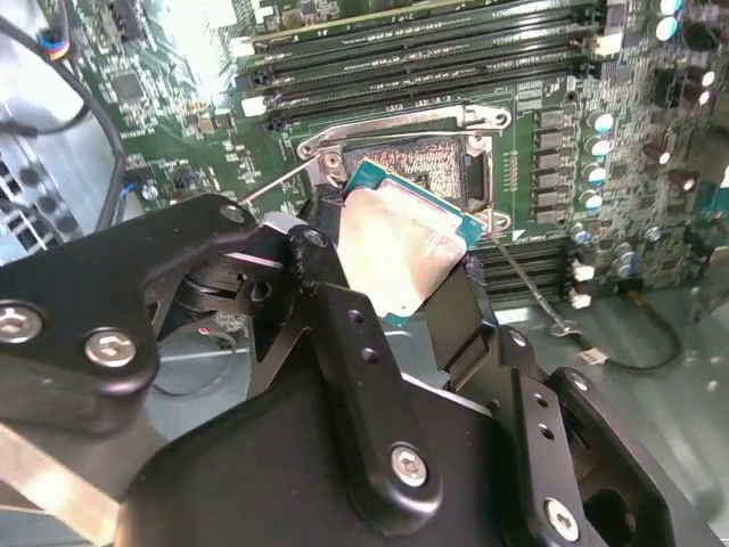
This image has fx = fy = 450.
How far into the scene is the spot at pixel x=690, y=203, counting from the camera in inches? 9 in or so.
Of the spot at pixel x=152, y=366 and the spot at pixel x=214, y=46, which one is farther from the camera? The spot at pixel x=214, y=46 is deeper.
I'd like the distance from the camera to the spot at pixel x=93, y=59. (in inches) That's 8 in.
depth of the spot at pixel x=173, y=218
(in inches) Approximately 4 in.
